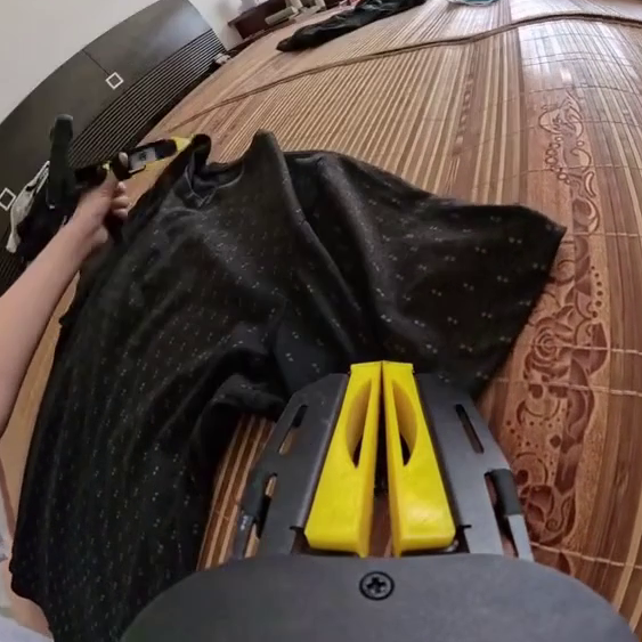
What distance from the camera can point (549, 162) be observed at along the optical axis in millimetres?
194

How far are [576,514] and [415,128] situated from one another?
0.367 meters

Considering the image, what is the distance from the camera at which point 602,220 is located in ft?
0.492

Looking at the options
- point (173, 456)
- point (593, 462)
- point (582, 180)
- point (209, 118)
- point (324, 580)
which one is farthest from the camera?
point (209, 118)

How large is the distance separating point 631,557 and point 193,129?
1.013 meters

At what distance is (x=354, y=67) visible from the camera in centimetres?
48.4

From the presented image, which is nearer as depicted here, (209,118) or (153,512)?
(153,512)

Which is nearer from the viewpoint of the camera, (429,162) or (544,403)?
(544,403)

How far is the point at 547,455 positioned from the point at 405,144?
30.7cm

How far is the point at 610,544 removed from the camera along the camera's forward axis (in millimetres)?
82

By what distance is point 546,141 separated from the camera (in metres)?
0.204

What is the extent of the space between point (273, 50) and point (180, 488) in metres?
1.337

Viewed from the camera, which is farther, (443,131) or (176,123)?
(176,123)

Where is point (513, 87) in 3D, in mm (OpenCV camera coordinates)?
(202, -270, 261)

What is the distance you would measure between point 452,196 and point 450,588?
0.260m

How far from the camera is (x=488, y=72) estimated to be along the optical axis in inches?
11.87

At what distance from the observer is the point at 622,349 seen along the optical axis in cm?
11.7

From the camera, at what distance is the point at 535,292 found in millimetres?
160

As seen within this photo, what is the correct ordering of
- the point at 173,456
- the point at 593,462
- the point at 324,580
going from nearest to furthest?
the point at 324,580 → the point at 593,462 → the point at 173,456

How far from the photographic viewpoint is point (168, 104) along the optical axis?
58.15 inches

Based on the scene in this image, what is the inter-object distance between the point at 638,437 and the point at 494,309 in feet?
0.353

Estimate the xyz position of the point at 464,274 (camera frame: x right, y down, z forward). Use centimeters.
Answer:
(8.4, -2.9, 17.6)

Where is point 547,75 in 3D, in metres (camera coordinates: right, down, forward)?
(0.239, -0.286, 0.238)
